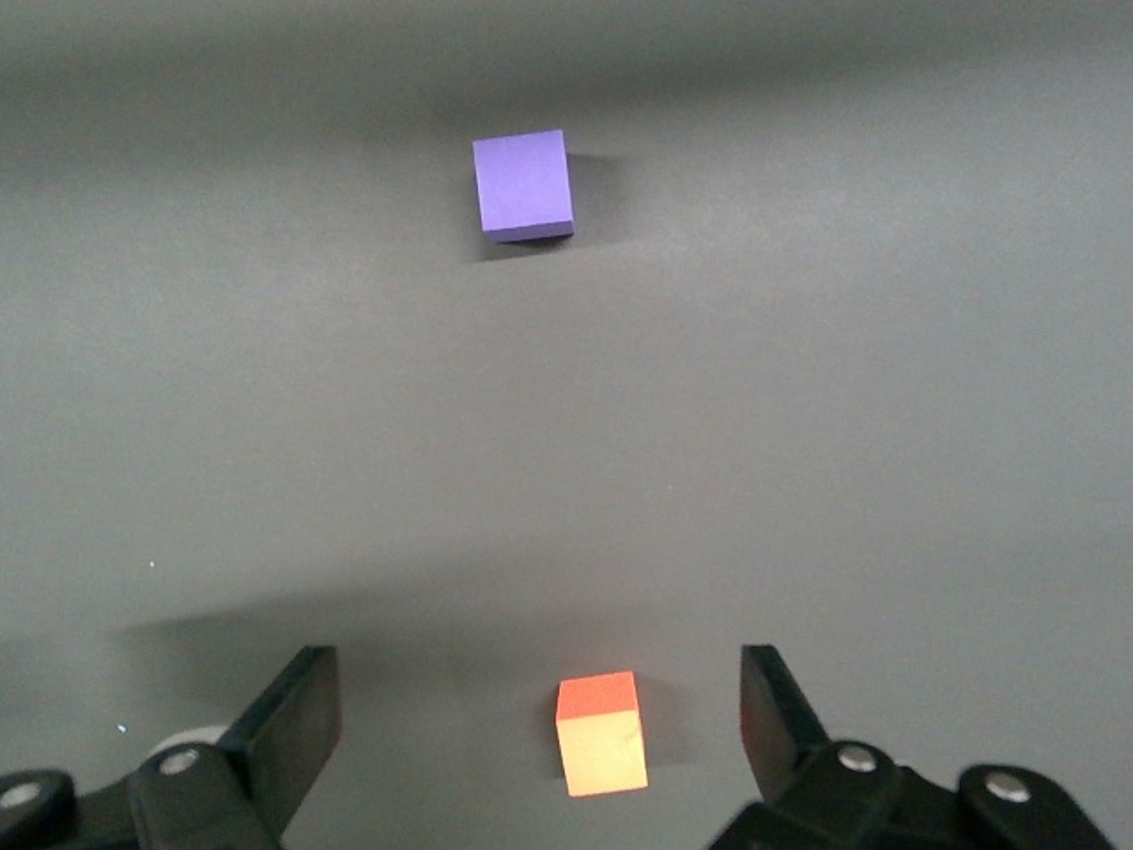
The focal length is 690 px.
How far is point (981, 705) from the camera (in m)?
0.558
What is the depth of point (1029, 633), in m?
0.548
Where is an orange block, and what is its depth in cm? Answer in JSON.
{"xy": [601, 730], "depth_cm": 51.4}
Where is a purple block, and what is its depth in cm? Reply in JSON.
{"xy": [526, 183], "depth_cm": 46.3}
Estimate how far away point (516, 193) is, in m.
0.464
